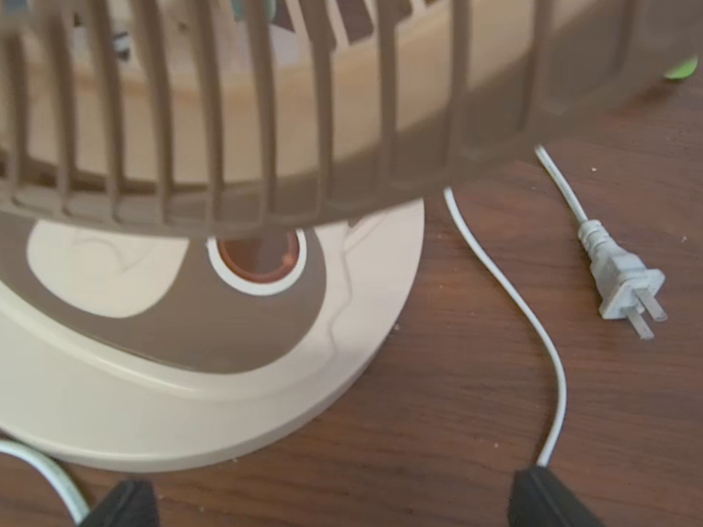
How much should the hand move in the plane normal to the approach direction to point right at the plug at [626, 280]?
right 0.135 metres, down 0.027 metres

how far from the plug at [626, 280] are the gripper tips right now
0.180 metres

